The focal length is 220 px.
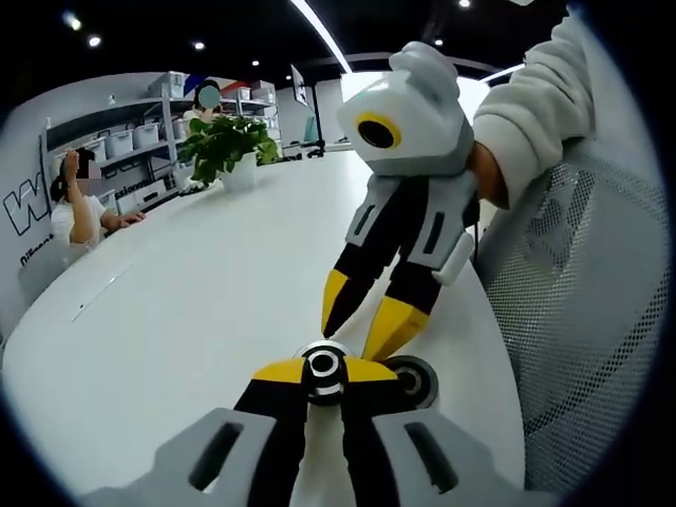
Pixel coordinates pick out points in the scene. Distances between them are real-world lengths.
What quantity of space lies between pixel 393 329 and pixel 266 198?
1.723 feet

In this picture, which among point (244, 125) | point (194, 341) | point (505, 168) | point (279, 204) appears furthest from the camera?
point (244, 125)

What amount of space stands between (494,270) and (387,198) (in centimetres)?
15.9

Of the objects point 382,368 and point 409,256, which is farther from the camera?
point 409,256

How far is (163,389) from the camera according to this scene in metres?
0.117

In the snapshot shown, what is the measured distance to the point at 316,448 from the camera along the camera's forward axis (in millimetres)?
91

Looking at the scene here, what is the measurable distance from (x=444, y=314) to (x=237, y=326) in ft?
0.599

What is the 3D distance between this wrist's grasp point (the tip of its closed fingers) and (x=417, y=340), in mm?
71

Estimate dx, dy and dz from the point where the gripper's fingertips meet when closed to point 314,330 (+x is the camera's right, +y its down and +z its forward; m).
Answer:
(-0.019, 0.001, 0.058)

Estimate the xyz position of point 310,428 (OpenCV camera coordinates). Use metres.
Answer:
(-0.014, 0.101, 0.103)

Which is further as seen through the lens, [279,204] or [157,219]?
[157,219]

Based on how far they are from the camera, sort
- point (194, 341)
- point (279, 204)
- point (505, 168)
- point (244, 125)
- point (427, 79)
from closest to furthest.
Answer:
1. point (427, 79)
2. point (505, 168)
3. point (194, 341)
4. point (279, 204)
5. point (244, 125)

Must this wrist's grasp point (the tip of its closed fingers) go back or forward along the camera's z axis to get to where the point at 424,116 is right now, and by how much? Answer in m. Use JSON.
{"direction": "back", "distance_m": 0.023}

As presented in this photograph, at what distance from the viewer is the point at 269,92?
3238 mm

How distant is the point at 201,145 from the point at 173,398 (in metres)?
0.727

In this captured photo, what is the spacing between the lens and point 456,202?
0.364ft

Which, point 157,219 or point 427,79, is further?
point 157,219

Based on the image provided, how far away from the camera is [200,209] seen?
58.1 cm

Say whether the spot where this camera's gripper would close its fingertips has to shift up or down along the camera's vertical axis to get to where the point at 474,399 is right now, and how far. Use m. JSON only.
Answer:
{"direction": "down", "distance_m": 0.033}

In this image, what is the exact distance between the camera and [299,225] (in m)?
0.360

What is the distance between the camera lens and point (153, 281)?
0.854 feet

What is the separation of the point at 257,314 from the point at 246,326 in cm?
1.7

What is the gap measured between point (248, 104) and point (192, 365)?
3.996 m

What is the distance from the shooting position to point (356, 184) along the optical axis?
1.875 ft

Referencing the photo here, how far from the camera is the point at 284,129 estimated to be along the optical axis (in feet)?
15.430

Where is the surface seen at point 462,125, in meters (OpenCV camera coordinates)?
(0.076, -0.078, 0.098)

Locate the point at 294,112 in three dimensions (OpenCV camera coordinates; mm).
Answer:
(-946, -3479, 4479)
